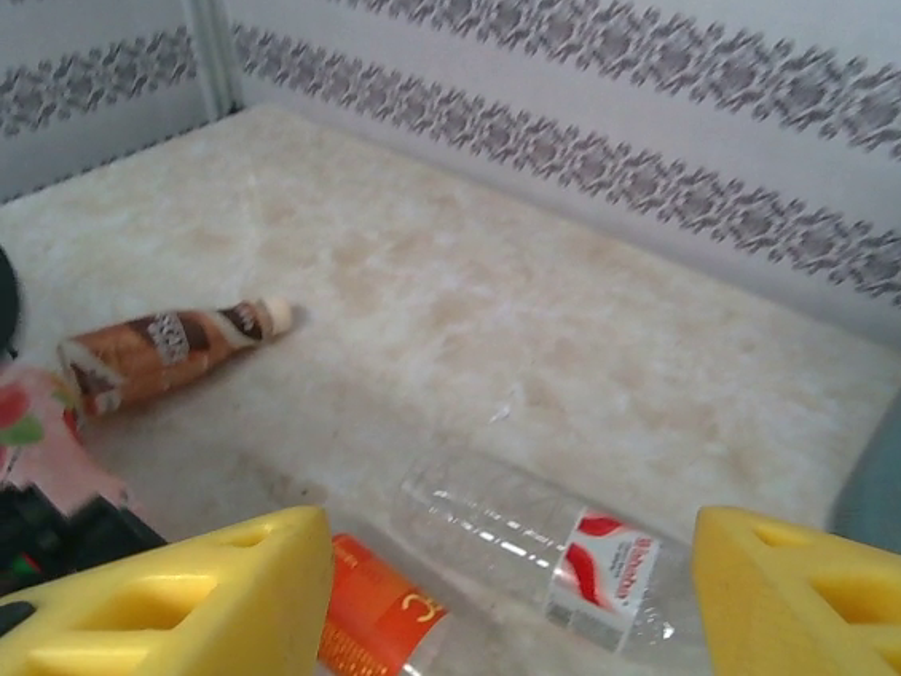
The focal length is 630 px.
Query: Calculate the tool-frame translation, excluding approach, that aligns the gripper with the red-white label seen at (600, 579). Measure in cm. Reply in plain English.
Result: Move 4.9 cm to the right and 21.2 cm down.
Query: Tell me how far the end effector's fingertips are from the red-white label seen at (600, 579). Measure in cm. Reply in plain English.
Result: Approximately 27.6 cm.
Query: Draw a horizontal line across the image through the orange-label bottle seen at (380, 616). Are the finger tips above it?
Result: Yes.
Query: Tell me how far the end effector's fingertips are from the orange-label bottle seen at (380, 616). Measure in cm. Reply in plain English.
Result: Approximately 26.6 cm.
